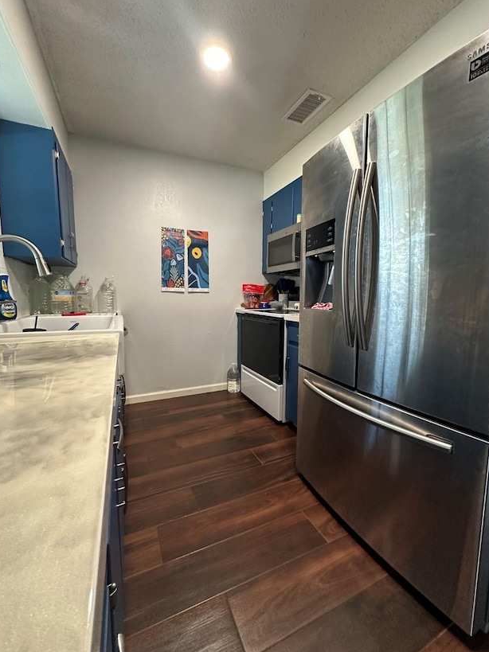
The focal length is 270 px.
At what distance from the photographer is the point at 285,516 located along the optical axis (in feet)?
4.41

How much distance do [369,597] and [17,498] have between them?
1279 mm

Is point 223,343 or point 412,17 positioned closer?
point 412,17

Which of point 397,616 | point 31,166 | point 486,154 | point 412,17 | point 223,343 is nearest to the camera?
point 486,154

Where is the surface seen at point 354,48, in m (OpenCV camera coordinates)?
(0.64, -1.61, 1.56)

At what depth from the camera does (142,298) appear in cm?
271

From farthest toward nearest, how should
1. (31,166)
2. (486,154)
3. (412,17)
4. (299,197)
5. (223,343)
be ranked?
(223,343), (299,197), (31,166), (412,17), (486,154)

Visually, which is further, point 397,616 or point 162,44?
point 162,44

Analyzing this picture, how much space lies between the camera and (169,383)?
2888mm

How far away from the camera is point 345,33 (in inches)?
58.1

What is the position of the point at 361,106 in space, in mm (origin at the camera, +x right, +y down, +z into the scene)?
(822, -1539, 1883)

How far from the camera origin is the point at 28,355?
32.9 inches

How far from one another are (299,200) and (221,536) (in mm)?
2527

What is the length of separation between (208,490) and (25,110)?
2406mm

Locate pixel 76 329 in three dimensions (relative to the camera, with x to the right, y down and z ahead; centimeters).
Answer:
(-108, 2, 175)

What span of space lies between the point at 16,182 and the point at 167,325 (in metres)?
1.57

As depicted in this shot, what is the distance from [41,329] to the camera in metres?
1.70

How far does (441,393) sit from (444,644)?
0.79m

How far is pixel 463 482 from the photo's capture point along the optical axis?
0.83 m

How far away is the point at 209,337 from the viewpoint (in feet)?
9.91

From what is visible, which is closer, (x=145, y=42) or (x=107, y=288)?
(x=145, y=42)

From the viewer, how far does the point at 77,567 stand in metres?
0.20

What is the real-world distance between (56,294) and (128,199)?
109 cm
